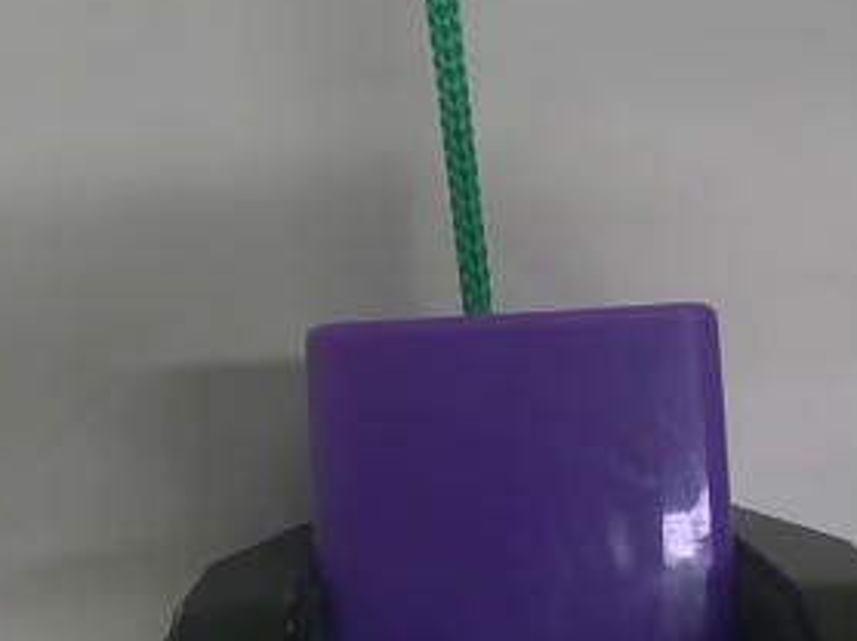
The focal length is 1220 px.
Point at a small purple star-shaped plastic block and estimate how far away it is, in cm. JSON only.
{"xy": [519, 469], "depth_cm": 8.4}
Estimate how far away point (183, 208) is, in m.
0.110
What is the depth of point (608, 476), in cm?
8.4
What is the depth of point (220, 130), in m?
0.109
